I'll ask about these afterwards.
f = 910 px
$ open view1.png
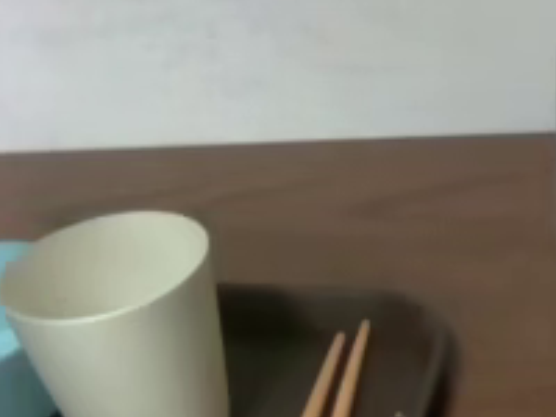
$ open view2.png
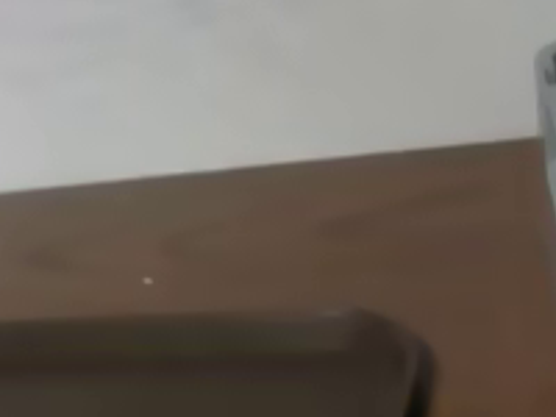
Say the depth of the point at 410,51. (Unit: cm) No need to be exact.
The point at 410,51 lies at roughly 59 centimetres from the camera.
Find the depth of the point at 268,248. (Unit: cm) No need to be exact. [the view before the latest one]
The depth of the point at 268,248 is 52 centimetres.
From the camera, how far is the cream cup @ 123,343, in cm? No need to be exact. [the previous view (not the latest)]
Measured from the camera, the cream cup @ 123,343 is 32 centimetres away.
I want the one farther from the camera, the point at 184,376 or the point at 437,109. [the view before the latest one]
Between the point at 184,376 and the point at 437,109, the one lying at greater depth is the point at 437,109.
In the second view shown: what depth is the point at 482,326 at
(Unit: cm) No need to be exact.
By my estimate, the point at 482,326 is 42 centimetres from the camera.
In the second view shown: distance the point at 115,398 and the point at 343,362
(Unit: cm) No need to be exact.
Straight-line distance, the point at 115,398 to the point at 343,362: 11 centimetres.
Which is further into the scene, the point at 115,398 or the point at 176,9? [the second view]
Between the point at 176,9 and the point at 115,398, the one that lies farther from the camera is the point at 176,9.
